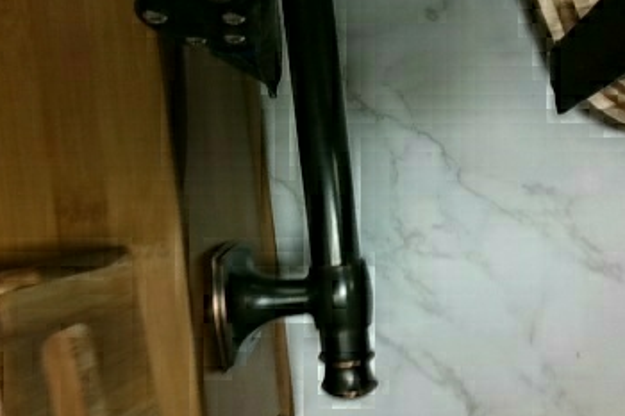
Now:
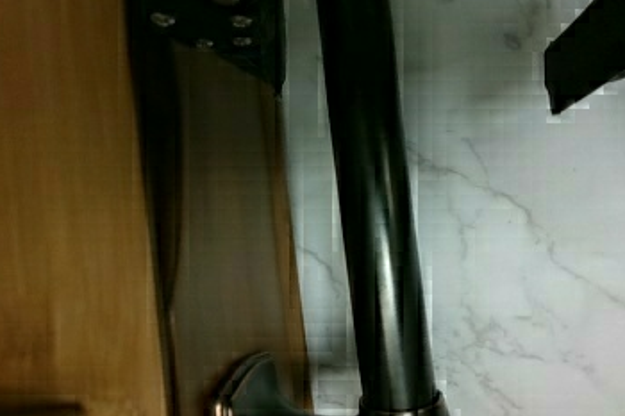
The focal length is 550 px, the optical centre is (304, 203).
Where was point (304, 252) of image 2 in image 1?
[275, 181]
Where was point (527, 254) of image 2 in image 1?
[441, 178]
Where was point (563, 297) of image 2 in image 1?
[467, 210]
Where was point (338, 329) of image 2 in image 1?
[299, 241]
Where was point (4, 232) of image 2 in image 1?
[70, 137]
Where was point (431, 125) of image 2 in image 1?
[372, 81]
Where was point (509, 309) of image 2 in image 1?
[428, 220]
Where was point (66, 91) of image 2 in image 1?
[114, 42]
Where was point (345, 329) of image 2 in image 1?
[303, 241]
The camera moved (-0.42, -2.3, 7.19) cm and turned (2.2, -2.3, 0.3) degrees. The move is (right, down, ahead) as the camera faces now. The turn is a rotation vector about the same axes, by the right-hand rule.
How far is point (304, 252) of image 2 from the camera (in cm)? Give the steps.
Match in image 1: (275, 181)
Lens distortion: small
Corrected for the turn = (275, 181) rotated by (-2.2, 2.3, -0.3) degrees = (297, 202)
Disparity in y = 202 - 252 = -50 px
Pixels from centre = 202 - 203 = -1 px
Depth = (focal length * move down - pixels from centre * move ahead) / disparity = (550 * (-2.3) - (-1) * 7.19) / (-50) = (-1265 - (-7.19)) / (-50) = -1257.81 / (-50) = 25.2 cm
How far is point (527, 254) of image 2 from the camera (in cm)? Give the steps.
Match in image 1: (441, 178)
Lens distortion: small
Corrected for the turn = (441, 178) rotated by (-2.2, 2.3, -0.3) degrees = (464, 198)
Disparity in x = 464 - 527 = -63 px
Pixels from centre = 464 - 304 = 160 px
Depth = (focal length * move right - pixels from centre * move ahead) / disparity = (550 * (-0.42) - 160 * 7.19) / (-63) = (-231 - 1150.4) / (-63) = -1381.4 / (-63) = 21.9 cm
